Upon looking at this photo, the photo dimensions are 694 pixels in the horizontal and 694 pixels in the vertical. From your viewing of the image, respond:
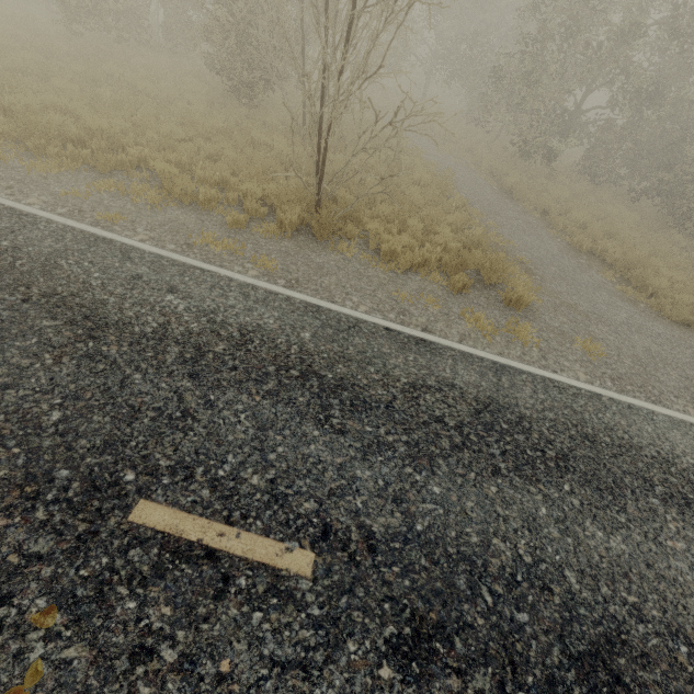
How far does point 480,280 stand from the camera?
26.0 ft

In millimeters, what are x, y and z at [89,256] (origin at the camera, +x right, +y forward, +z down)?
(-3714, 5051, -1316)

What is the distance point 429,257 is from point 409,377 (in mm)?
3674

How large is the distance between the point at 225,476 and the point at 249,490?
260mm

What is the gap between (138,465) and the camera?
3.07m

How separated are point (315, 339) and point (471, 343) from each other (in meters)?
2.81

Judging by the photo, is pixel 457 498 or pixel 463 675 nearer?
pixel 463 675

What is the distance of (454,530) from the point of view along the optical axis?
3.32m

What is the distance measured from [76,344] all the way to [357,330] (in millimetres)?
3457

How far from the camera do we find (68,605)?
92.0 inches

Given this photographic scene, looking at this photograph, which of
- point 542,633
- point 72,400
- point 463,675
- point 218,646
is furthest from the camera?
point 72,400

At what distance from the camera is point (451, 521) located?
3380 millimetres

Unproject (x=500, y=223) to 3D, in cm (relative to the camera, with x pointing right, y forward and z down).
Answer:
(515, 1177, -417)

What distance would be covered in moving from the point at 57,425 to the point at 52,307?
1.78 metres

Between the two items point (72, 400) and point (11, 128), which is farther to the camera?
point (11, 128)

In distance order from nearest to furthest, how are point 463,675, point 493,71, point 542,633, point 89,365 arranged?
point 463,675
point 542,633
point 89,365
point 493,71

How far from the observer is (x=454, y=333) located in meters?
6.10

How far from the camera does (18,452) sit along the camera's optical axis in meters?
2.92

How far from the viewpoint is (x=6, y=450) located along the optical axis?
2.91m

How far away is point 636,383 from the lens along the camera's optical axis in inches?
250

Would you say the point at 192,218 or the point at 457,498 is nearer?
the point at 457,498

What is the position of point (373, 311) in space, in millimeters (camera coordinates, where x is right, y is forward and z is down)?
(451, 5987, -604)

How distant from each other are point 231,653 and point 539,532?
2948 mm
